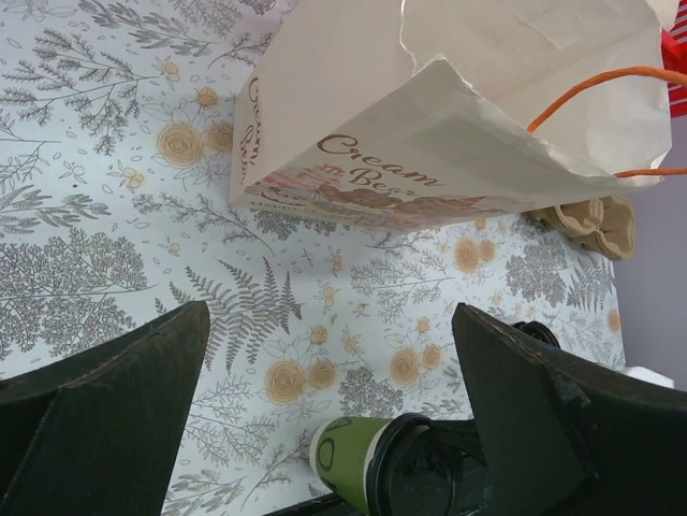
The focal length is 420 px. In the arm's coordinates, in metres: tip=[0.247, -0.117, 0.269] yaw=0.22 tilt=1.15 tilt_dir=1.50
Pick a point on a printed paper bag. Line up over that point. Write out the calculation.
Printed paper bag: at (384, 112)
Where the gripper would land: (175, 329)
Gap right in the picture ≈ 0.039 m
Gap up in the picture ≈ 0.098 m
Picture right, in the arm's axes = (cos(yaw), sin(yaw)) = (cos(0.22), sin(0.22)) = (0.976, 0.218)
Picture up, in the arm's axes = (-sin(yaw), cos(yaw)) = (-0.218, 0.976)
Move = gap right · picture right + gap up · picture up = 0.039 · (0.976, 0.218) + 0.098 · (-0.218, 0.976) = (0.017, 0.104) m
New position = tip + move = (0.247, -0.117) + (0.017, 0.104) = (0.264, -0.013) m
Length of the move = √(0.017² + 0.104²) = 0.105 m
Lined up to begin with (within 0.02 m)? 0.105 ≥ 0.02, so no
